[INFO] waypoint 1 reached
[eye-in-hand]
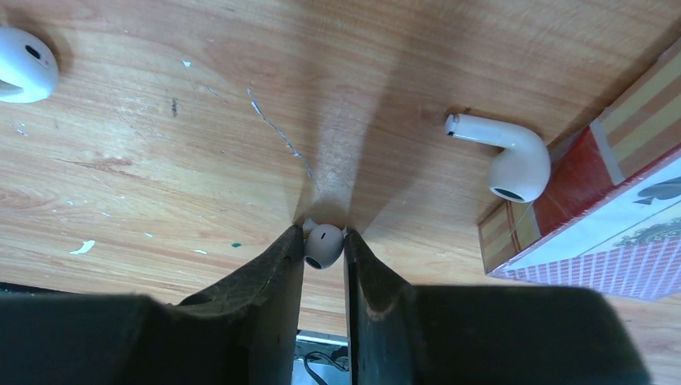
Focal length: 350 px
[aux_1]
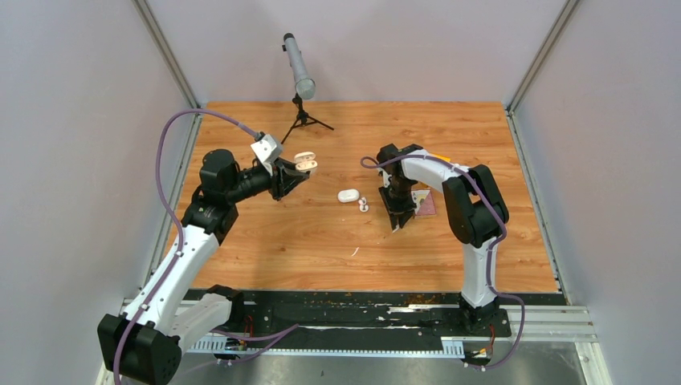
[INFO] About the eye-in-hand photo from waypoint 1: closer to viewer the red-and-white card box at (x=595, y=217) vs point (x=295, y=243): The red-and-white card box at (x=595, y=217)
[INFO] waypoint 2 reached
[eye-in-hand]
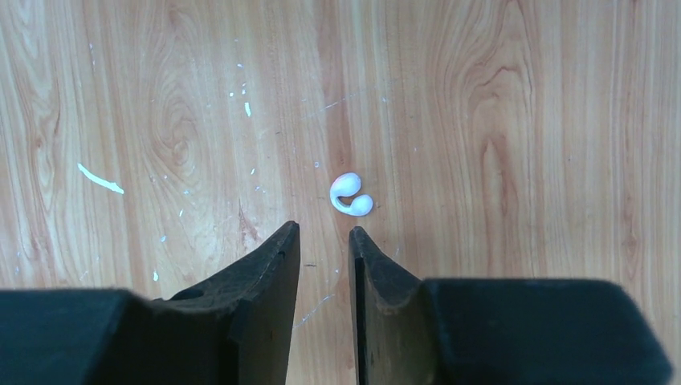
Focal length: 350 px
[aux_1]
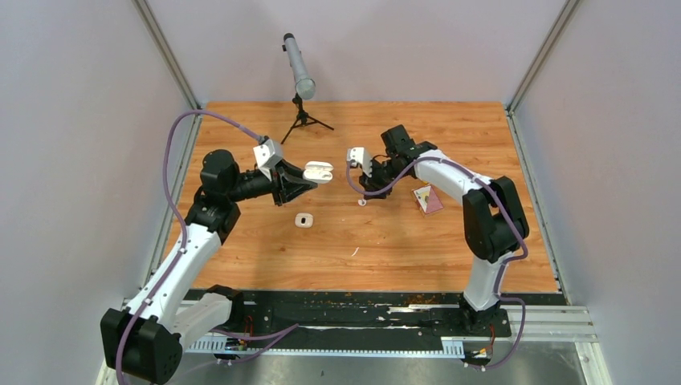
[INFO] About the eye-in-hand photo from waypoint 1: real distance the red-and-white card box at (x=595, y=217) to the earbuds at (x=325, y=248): 9.0 centimeters
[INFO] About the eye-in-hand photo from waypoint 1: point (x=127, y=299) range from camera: 3.4 centimeters
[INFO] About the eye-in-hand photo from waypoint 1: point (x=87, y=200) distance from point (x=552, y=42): 17.3 centimeters
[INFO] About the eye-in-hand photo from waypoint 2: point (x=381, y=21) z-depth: 20.4 centimeters
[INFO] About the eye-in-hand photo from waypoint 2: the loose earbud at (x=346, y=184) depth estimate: 20.5 centimeters
